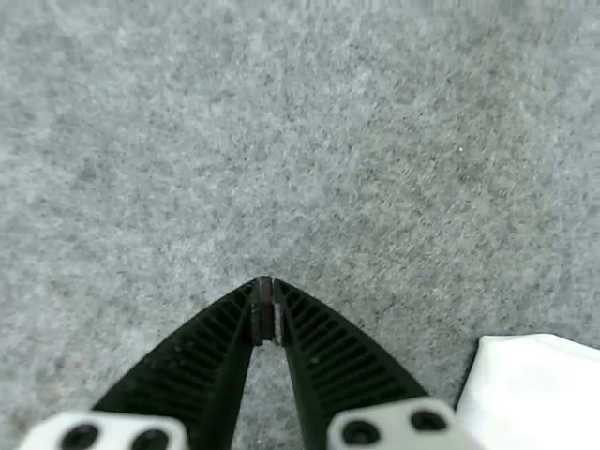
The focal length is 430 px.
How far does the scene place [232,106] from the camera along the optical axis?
123 mm

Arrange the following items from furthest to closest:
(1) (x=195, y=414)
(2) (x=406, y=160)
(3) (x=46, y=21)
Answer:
1. (2) (x=406, y=160)
2. (3) (x=46, y=21)
3. (1) (x=195, y=414)

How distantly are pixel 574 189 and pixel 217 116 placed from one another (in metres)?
0.12

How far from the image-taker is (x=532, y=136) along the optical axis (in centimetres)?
14.1

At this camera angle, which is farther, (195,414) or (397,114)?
(397,114)

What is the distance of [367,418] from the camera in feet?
0.23

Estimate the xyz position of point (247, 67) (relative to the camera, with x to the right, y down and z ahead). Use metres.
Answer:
(-0.012, -0.043, 0.121)

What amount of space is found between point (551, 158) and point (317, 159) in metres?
0.08

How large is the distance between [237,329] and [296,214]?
0.141 ft

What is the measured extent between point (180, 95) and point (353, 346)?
8.1 centimetres

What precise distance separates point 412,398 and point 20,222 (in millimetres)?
115

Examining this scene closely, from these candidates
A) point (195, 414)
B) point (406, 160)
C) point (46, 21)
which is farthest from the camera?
point (406, 160)

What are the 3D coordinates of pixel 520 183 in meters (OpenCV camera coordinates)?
(0.077, -0.012, 0.142)

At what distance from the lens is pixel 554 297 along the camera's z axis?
0.15m

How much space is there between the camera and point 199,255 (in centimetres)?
12.8

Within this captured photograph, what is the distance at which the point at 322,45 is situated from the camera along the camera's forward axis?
0.407ft

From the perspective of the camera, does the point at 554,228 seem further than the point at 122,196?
Yes

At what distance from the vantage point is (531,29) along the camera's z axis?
0.14m

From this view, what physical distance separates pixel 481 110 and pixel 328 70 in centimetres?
5.1

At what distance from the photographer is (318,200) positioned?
5.18 inches

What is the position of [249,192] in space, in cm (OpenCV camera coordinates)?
(-1.2, -0.8, 12.8)

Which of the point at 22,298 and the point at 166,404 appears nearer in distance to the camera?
the point at 166,404

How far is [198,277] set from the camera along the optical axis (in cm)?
12.9
